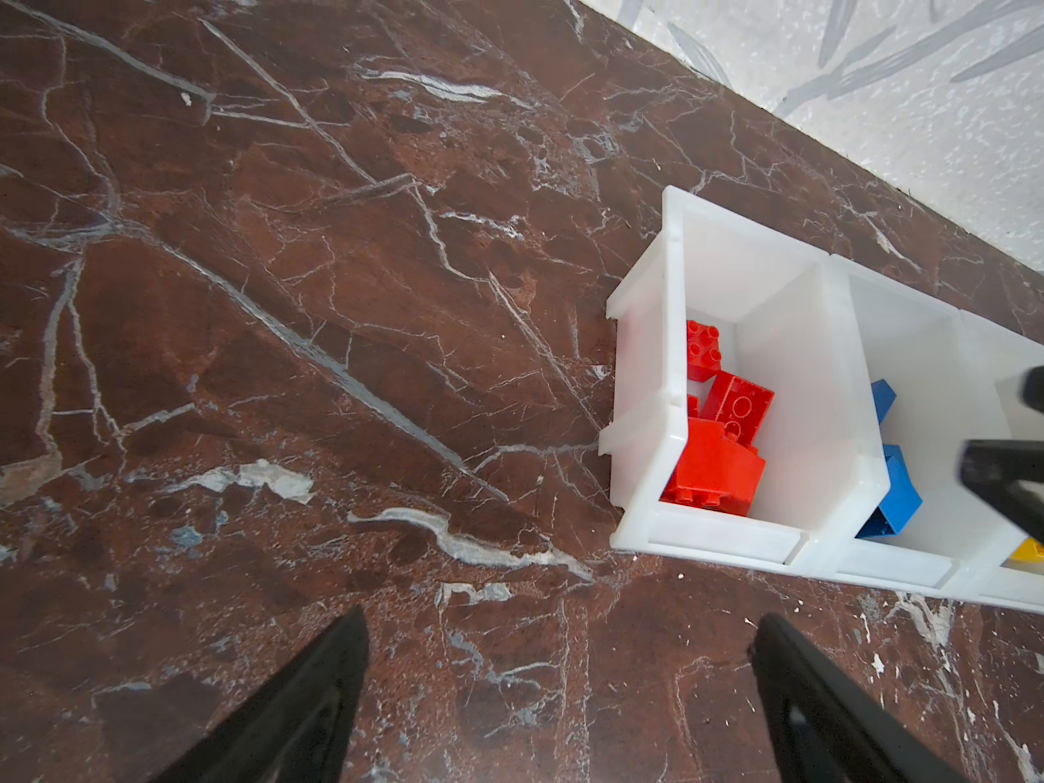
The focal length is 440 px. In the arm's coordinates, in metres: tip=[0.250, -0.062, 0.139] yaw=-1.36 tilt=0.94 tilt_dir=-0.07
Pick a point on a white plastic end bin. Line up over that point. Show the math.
White plastic end bin: pixel (824, 327)
Going straight down, the gripper lands at: (453, 621)
Gap right in the picture ≈ 0.185 m
Gap up in the picture ≈ 0.141 m
Picture right, in the arm's axes = (cos(yaw), sin(yaw)) = (cos(-1.36), sin(-1.36)) = (0.209, -0.978)
Picture up, in the arm's axes = (-sin(yaw), cos(yaw)) = (0.978, 0.209)
Move = gap right × picture right + gap up × picture up = 0.185 × (0.209, -0.978) + 0.141 × (0.978, 0.209) = (0.177, -0.151) m
Goal = tip + move = (0.250, -0.062) + (0.177, -0.151) = (0.427, -0.213) m
Distance to move = √(0.177² + (-0.151)²) = 0.233 m
Lined up before moving (within 0.02 m)? 0.233 ≥ 0.02, so no
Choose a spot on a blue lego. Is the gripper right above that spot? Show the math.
Blue lego: pixel (902, 501)
Going straight down, the gripper lands at: (453, 621)
Gap right in the picture ≈ 0.255 m
Gap up in the picture ≈ 0.058 m
Picture right, in the arm's axes = (cos(yaw), sin(yaw)) = (cos(-1.36), sin(-1.36)) = (0.209, -0.978)
Picture up, in the arm's axes = (-sin(yaw), cos(yaw)) = (0.978, 0.209)
Move = gap right × picture right + gap up × picture up = 0.255 × (0.209, -0.978) + 0.058 × (0.978, 0.209) = (0.110, -0.237) m
Goal = tip + move = (0.250, -0.062) + (0.110, -0.237) = (0.360, -0.299) m
Distance to move = √(0.110² + (-0.237)²) = 0.261 m
Lined up (within 0.02 m)? 0.261 ≥ 0.02, so no
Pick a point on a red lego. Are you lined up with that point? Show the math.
Red lego: pixel (702, 335)
Going straight down, the gripper lands at: (453, 621)
Gap right in the picture ≈ 0.146 m
Gap up in the picture ≈ 0.159 m
Picture right, in the arm's axes = (cos(yaw), sin(yaw)) = (cos(-1.36), sin(-1.36)) = (0.209, -0.978)
Picture up, in the arm's axes = (-sin(yaw), cos(yaw)) = (0.978, 0.209)
Move = gap right × picture right + gap up × picture up = 0.146 × (0.209, -0.978) + 0.159 × (0.978, 0.209) = (0.186, -0.110) m
Goal = tip + move = (0.250, -0.062) + (0.186, -0.110) = (0.436, -0.172) m
Distance to move = √(0.186² + (-0.110)²) = 0.216 m
Lined up (within 0.02 m)? 0.216 ≥ 0.02, so no
